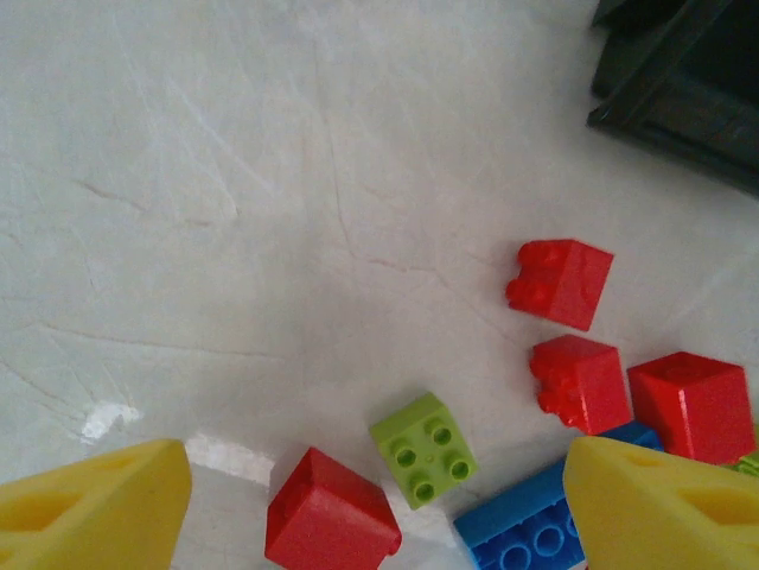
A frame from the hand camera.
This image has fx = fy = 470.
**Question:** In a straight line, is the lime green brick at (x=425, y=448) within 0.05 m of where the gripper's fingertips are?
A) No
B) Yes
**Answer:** A)

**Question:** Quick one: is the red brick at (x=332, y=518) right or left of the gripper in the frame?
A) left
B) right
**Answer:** A)

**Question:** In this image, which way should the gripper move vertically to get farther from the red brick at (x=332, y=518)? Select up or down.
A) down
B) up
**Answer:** B)

